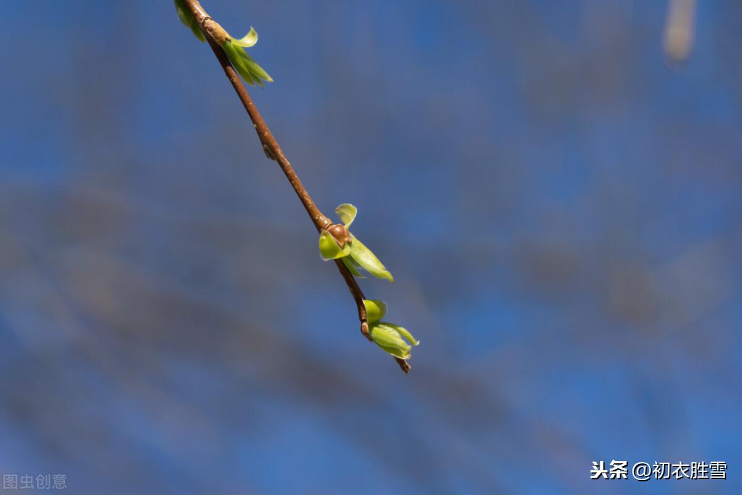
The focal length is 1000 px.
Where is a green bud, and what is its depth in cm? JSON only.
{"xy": [245, 63], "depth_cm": 21.1}
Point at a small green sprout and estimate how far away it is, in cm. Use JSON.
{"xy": [350, 246], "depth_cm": 20.5}
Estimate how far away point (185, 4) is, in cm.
21.4
